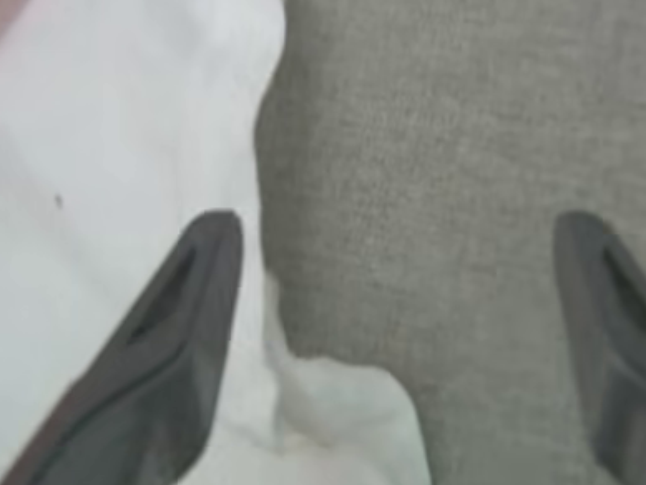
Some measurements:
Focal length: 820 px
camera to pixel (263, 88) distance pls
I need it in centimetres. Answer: 16.2 centimeters.
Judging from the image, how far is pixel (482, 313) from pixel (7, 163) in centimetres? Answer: 10.6 centimeters.
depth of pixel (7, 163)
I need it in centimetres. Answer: 17.9 centimeters.
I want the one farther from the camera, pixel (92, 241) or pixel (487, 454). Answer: Pixel (92, 241).
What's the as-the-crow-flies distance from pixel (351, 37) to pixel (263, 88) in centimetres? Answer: 2.6 centimeters.
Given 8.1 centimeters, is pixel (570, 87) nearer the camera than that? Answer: No.
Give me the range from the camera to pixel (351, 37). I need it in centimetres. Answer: 17.3 centimeters.
